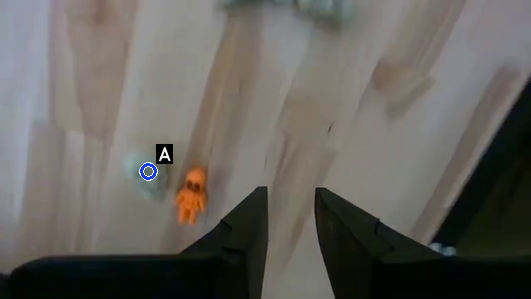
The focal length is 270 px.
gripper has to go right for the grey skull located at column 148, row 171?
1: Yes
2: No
2
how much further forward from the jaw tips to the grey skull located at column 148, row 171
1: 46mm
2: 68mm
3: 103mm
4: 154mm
1
